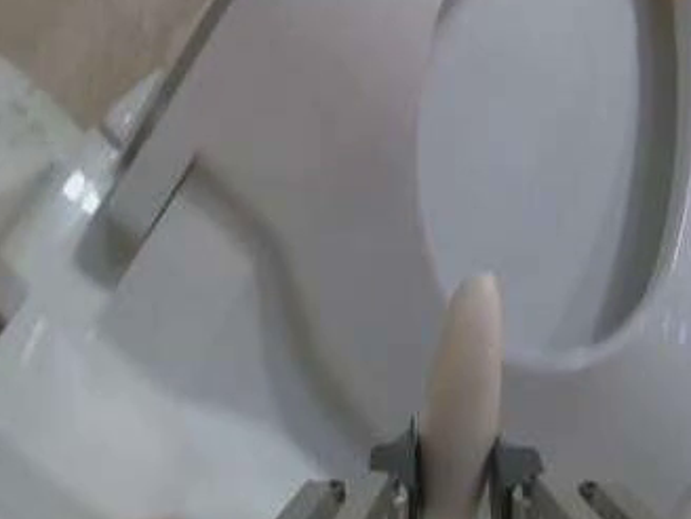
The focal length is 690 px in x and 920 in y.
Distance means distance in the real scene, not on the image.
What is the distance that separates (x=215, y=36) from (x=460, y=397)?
229 mm

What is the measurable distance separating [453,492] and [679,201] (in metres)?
0.350

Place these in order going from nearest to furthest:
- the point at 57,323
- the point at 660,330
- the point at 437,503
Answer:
the point at 437,503 → the point at 57,323 → the point at 660,330

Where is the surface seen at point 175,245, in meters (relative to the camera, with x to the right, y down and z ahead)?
(-0.091, -0.006, 0.383)

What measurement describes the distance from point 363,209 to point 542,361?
0.128 m

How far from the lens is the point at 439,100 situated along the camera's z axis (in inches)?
17.90

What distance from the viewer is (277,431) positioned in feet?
1.349

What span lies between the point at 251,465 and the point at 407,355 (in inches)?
3.92

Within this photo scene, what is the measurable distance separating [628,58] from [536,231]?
141 mm

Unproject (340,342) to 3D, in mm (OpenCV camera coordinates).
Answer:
(-3, 36, 402)

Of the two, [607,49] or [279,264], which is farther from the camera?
[607,49]

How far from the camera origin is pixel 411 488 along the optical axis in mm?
172

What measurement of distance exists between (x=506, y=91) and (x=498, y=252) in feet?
0.285

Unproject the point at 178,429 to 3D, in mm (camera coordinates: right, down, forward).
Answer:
(-89, 68, 379)

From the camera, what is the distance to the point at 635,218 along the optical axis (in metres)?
0.498

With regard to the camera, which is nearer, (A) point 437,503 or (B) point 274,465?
(A) point 437,503

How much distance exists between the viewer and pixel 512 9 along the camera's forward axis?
481 millimetres

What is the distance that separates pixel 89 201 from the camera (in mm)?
403

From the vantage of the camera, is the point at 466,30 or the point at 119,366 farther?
the point at 466,30

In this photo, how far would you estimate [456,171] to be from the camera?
45.5 cm

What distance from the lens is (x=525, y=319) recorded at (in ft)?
1.539

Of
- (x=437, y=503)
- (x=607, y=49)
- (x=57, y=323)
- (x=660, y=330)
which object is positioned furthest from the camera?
(x=607, y=49)

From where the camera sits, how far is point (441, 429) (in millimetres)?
182
